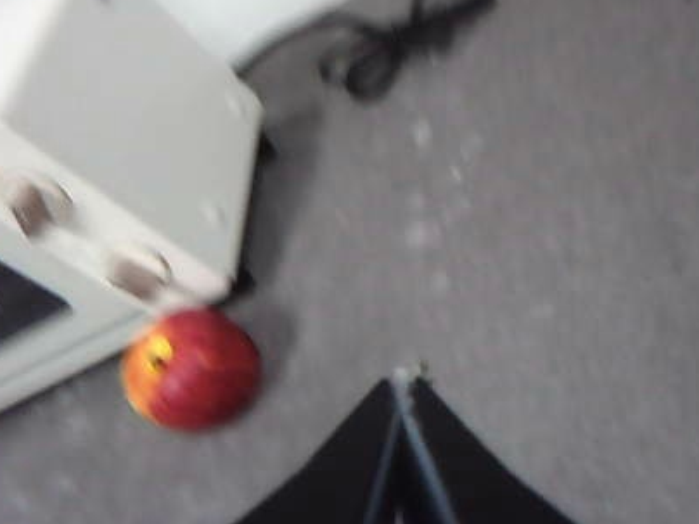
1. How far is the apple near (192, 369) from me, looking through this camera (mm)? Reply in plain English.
The distance between the camera and the apple near (192, 369) comes out to 444 mm.
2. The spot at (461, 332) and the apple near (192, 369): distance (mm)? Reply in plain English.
A string stretched from the spot at (461, 332) to the apple near (192, 369) would measure 152 mm.
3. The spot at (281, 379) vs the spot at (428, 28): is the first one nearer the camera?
yes
